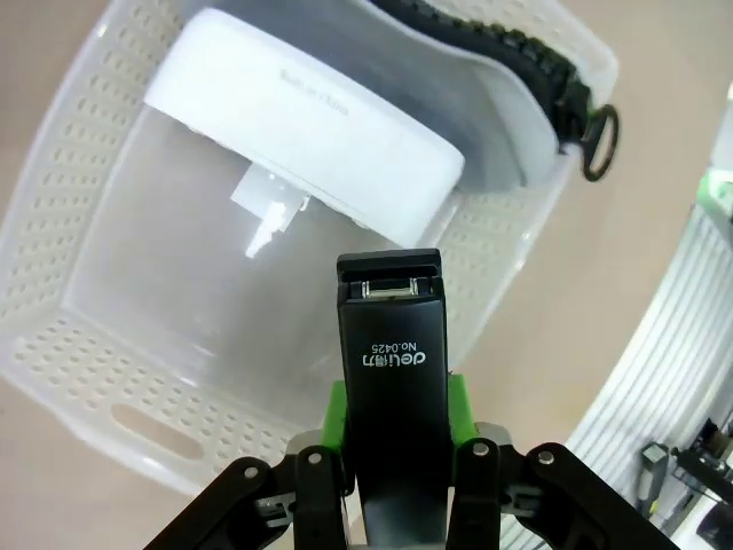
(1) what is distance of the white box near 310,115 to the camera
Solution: 14.9 centimeters.
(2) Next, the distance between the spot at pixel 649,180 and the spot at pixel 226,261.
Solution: 30.9 centimeters.
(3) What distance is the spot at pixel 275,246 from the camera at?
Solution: 22.9 centimeters.
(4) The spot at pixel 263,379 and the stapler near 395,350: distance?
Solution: 16.1 centimeters.
